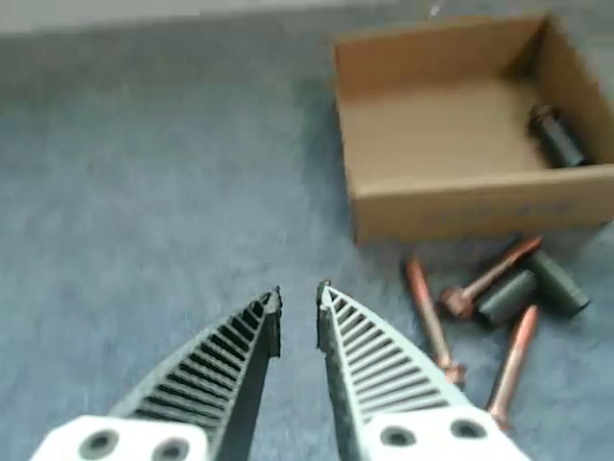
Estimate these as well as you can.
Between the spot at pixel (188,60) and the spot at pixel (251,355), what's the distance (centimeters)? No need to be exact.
Approx. 37 cm
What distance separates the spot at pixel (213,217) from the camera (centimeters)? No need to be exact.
Approx. 29 cm
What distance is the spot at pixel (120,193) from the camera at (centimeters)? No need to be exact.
Approx. 32 cm
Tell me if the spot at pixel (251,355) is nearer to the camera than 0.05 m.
Nope
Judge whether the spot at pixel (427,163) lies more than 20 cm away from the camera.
Yep
